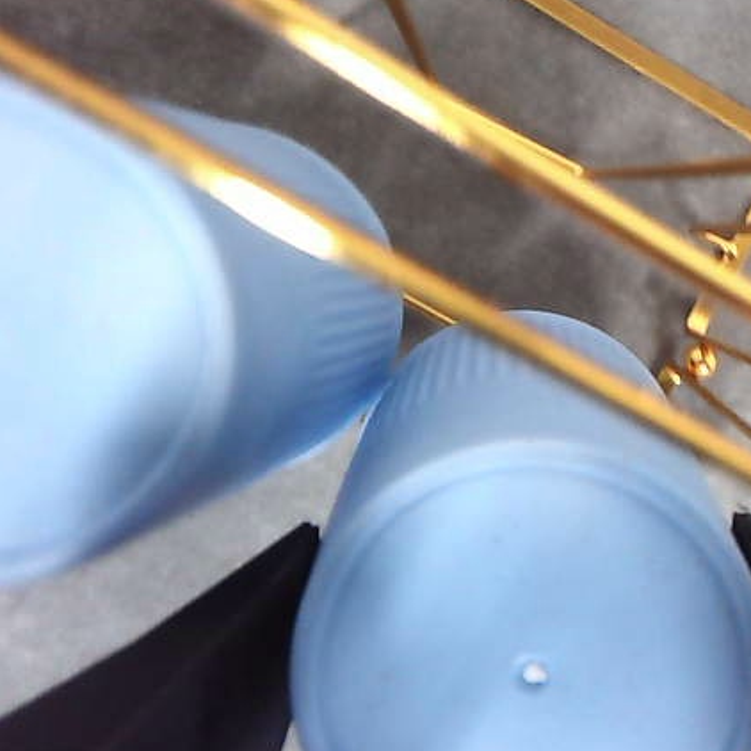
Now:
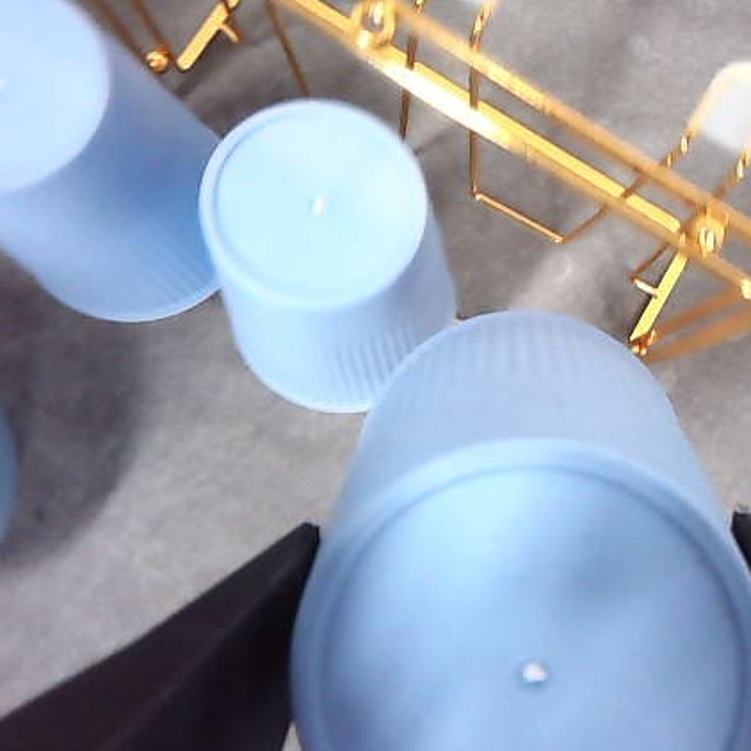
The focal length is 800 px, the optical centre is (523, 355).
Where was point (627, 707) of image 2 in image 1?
moved
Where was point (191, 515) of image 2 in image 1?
[61, 584]
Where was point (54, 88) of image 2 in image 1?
out of view
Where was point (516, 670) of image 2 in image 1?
moved
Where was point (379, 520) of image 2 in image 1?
moved
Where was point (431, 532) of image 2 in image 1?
moved
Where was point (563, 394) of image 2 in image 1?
moved
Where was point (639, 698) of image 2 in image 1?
moved
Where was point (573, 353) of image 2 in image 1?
moved
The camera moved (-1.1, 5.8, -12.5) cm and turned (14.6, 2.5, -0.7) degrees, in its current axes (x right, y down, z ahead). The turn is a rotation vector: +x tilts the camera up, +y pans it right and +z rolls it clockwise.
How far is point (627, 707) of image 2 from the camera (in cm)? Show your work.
Match in image 1: it moved, so can't triangulate
Depth ~ 9.3 cm
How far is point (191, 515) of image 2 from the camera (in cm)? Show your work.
Match in image 1: (61, 584)
Lens distortion: small
Without the rotation = (61, 584) rotated by (-14.6, -2.5, 0.7) degrees = (-50, 832)
Disparity in y = 832 - 515 = 317 px
Pixels from centre = 832 - 355 = 477 px
Depth = (focal length * move down - pixels from centre * move ahead) / disparity = (800 * 5.8 - 477 * (-12.5)) / 317 = (4640 - (-5962.5)) / 317 = 10602.5 / 317 = 33.4 cm
